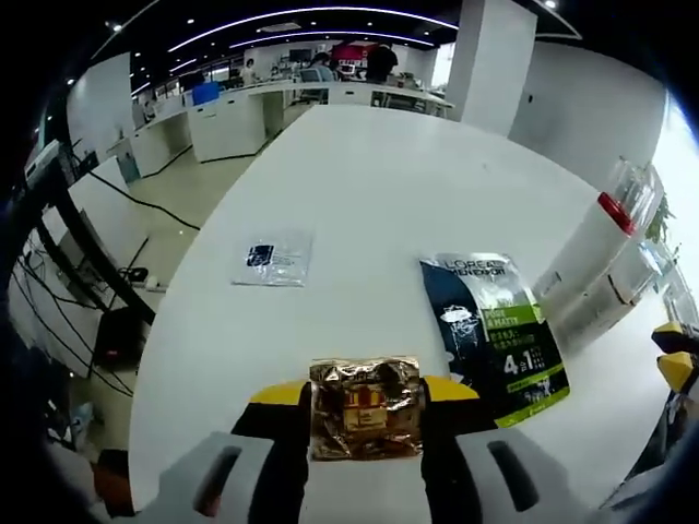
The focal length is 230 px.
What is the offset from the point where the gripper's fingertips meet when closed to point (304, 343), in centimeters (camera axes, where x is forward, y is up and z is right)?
(1.9, 0.7, -3.4)

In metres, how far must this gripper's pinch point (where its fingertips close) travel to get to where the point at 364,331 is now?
0.031

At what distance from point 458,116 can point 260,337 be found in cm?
264.7

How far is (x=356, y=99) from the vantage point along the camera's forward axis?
5.394ft

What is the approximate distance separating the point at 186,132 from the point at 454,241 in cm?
354.0

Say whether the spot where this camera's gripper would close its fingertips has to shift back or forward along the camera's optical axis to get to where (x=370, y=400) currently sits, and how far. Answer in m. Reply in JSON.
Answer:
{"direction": "back", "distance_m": 0.027}

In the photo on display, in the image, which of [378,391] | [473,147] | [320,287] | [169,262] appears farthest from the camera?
[169,262]

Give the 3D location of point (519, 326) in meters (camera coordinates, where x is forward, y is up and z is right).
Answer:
(0.157, -0.043, 0.134)

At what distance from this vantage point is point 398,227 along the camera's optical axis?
0.734ft

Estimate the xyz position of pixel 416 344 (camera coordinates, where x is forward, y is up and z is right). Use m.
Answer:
(0.148, -0.046, 0.039)

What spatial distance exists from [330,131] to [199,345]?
18.49 inches

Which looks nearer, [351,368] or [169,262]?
[351,368]

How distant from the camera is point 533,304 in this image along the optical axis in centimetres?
17.4

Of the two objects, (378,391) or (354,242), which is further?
(354,242)

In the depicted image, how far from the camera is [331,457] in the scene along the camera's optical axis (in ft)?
0.281

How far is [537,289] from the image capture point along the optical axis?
176mm

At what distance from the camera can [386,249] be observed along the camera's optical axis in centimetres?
20.3

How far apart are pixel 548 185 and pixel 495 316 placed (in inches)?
22.41

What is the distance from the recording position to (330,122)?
47.8cm

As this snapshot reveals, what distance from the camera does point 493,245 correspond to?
225 mm

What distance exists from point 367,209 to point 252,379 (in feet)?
0.638

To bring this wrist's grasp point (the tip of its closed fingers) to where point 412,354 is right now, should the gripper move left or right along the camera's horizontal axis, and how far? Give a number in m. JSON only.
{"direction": "right", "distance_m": 0.037}

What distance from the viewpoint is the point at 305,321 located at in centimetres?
15.3

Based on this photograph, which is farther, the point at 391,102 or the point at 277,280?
the point at 391,102

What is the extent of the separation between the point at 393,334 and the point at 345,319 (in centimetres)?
3.4

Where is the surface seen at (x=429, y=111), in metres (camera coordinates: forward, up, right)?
(2.148, 1.958, 0.835)

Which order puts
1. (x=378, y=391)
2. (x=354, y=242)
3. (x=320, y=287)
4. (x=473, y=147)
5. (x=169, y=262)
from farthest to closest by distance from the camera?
(x=169, y=262) > (x=473, y=147) > (x=354, y=242) > (x=320, y=287) > (x=378, y=391)
